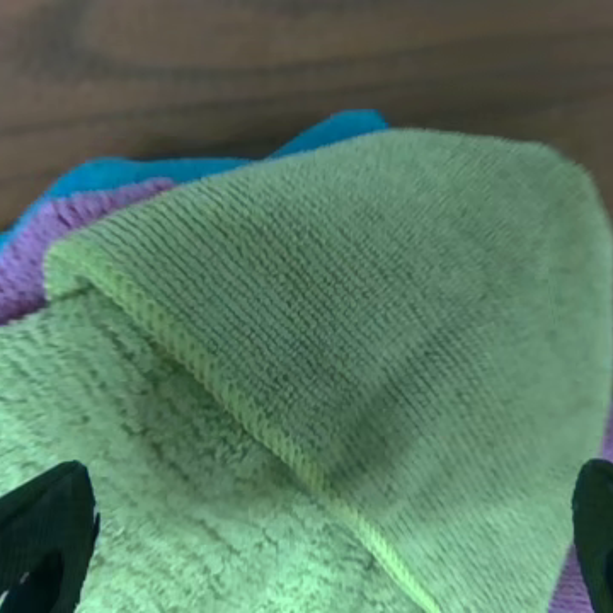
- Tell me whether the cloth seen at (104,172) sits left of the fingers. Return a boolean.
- true
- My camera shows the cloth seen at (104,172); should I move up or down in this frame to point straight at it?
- up
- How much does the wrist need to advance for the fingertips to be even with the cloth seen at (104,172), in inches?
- roughly 3.9 inches
